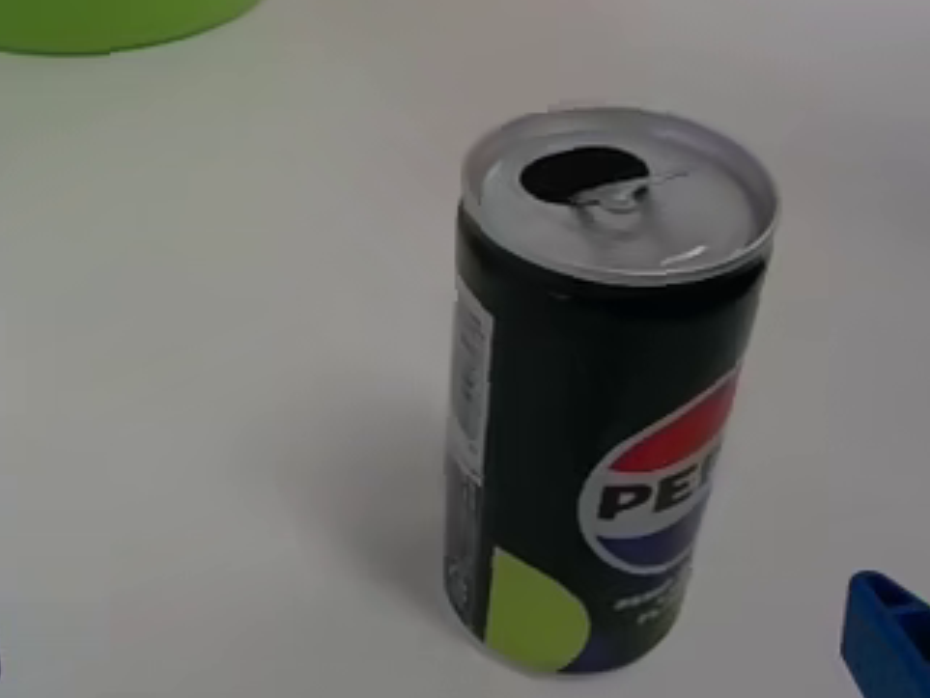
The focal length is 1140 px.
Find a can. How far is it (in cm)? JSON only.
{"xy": [606, 311], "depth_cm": 17.3}
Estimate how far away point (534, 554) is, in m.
0.210
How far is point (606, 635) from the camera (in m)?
0.221
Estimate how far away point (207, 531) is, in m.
0.259
